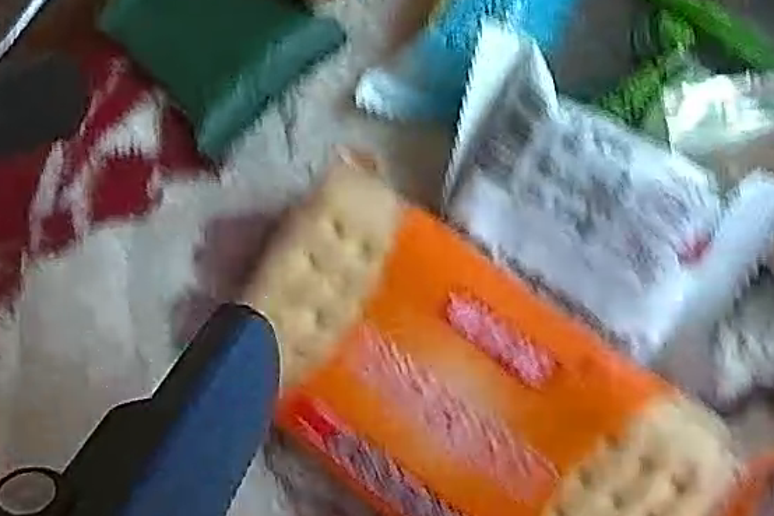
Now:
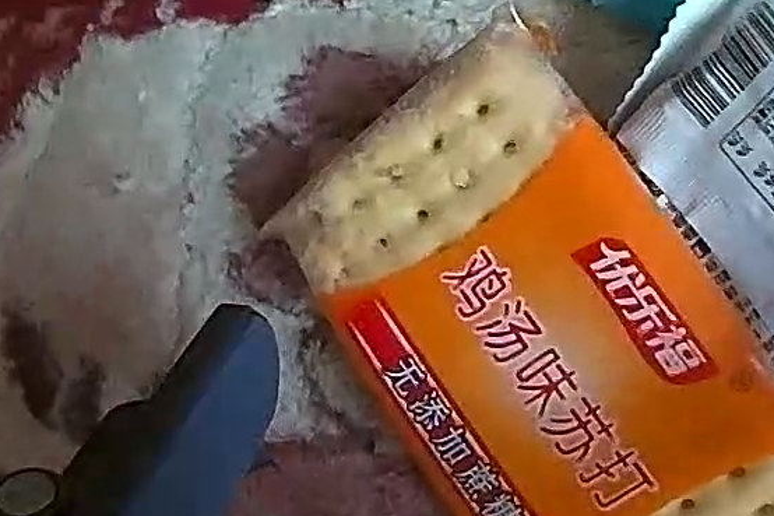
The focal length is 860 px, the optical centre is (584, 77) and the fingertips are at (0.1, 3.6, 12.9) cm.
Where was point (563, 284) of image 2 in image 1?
[436, 339]
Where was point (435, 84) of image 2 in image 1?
[300, 219]
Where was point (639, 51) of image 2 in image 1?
[446, 145]
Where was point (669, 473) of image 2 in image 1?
[561, 455]
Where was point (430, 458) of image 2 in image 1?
[383, 503]
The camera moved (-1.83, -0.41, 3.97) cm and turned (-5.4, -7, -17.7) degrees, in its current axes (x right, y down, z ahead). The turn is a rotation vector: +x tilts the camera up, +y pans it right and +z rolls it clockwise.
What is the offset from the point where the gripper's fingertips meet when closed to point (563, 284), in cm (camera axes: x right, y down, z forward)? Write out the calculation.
Match in image 1: (436, 339)
Lens distortion: too large to triangulate
Depth: about 13.0 cm
Right of the camera = (x - centre x) * depth / focal length = (563 - 584) * 13.0 / 860 = -0.3 cm
Down from the camera = (y - centre y) * depth / focal length = (284 - 77) * 13.0 / 860 = 3.1 cm
Offset = (right, down, depth) - fingertips = (-0.3, 3.1, 13.0) - (0.1, 3.6, 12.9) = (-0.4, -0.5, 0.1) cm
Between the fingers? yes
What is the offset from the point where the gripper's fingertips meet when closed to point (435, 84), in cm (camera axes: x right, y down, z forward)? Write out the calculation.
Match in image 1: (300, 219)
Lens distortion: too large to triangulate
Depth: about 14.4 cm
Right of the camera = (x - centre x) * depth / focal length = (435 - 584) * 14.4 / 860 = -2.5 cm
Down from the camera = (y - centre y) * depth / focal length = (84 - 77) * 14.4 / 860 = 0.1 cm
Offset = (right, down, depth) - fingertips = (-2.5, 0.1, 14.4) - (0.1, 3.6, 12.9) = (-2.6, -3.5, 1.5) cm
Between the fingers? no
